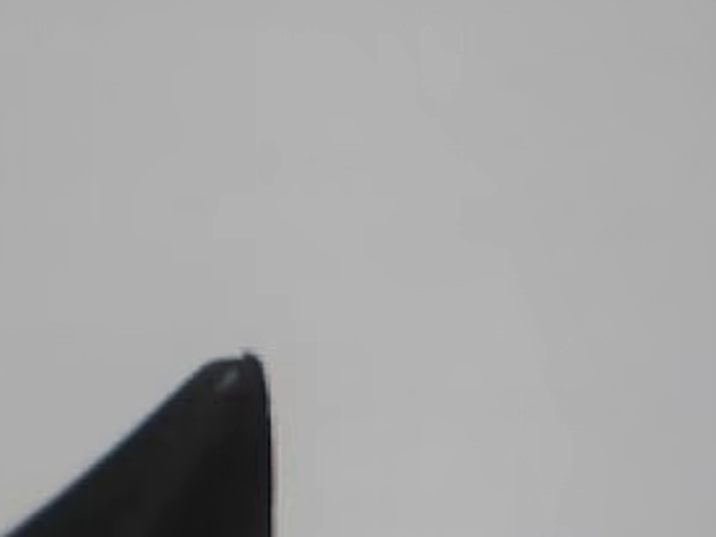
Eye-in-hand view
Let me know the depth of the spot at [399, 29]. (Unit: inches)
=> 19.4
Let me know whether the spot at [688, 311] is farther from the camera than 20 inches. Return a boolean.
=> false
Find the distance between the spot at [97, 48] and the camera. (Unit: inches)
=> 19.6
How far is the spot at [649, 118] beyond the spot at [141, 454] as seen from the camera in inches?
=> 14.0
